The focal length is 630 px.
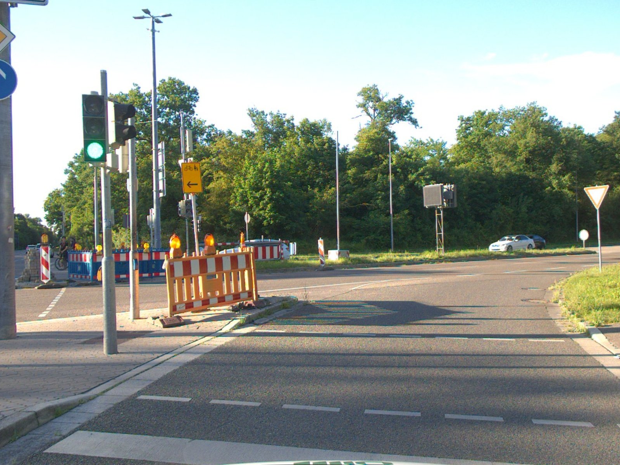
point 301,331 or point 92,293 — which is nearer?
point 301,331

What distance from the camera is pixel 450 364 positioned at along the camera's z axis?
7.51 meters

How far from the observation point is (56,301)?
1540 cm

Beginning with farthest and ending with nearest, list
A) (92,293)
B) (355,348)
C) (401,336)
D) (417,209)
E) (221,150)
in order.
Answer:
(417,209)
(221,150)
(92,293)
(401,336)
(355,348)

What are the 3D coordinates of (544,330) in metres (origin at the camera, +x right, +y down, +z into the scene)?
(3.72, 1.48, 9.94)

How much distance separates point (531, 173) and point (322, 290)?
67149mm

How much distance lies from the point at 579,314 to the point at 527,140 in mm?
66730

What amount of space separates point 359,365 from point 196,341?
2637 mm

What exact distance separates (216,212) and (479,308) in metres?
49.2

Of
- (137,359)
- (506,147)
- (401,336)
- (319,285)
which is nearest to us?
(137,359)

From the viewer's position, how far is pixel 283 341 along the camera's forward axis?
8.88 m

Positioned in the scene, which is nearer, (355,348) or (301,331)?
(355,348)

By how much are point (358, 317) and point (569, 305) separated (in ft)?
14.0

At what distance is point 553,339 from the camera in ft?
29.9

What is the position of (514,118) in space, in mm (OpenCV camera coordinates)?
(25557, -13541, 77936)

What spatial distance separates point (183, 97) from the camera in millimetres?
71930

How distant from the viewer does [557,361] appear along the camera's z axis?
759 cm

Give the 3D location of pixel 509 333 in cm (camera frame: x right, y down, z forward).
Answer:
(308, 149, 967)

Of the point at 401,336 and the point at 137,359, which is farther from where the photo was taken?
the point at 401,336

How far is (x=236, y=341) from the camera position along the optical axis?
28.9 ft

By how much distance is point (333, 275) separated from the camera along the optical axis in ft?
74.8

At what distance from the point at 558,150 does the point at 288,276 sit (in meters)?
61.9

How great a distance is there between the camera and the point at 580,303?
38.8ft
